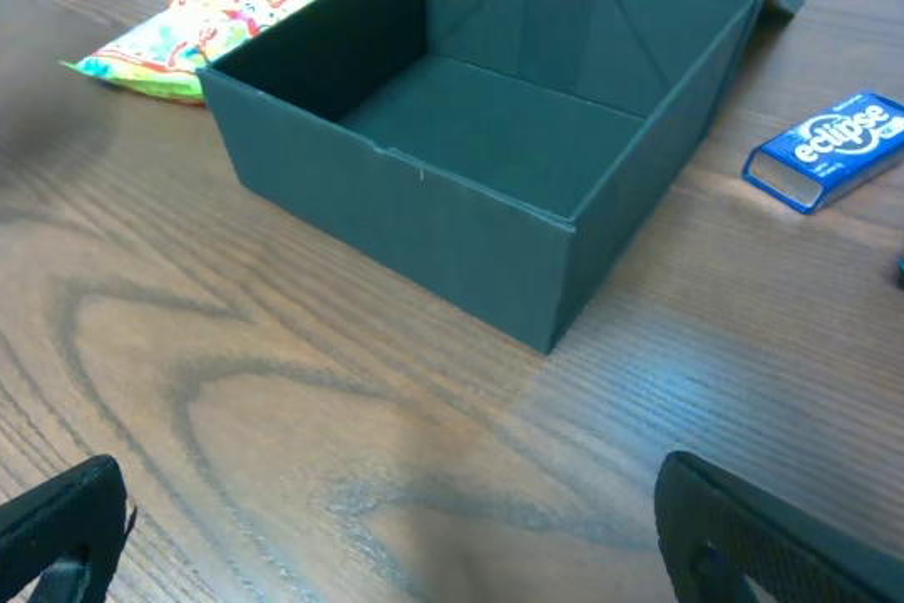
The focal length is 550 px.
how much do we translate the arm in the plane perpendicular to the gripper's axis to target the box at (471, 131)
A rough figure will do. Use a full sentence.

The offset is 5 cm to the right and 3 cm up.

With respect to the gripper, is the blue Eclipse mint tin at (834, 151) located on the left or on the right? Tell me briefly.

That's right.

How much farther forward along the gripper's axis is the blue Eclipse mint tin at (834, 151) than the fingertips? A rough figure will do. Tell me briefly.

The blue Eclipse mint tin at (834, 151) is 20 cm ahead.

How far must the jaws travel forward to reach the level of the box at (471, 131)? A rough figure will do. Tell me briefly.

About 27 cm, forward only.

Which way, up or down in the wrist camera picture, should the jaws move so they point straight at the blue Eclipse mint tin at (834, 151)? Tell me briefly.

Up, toward the blue Eclipse mint tin at (834, 151).

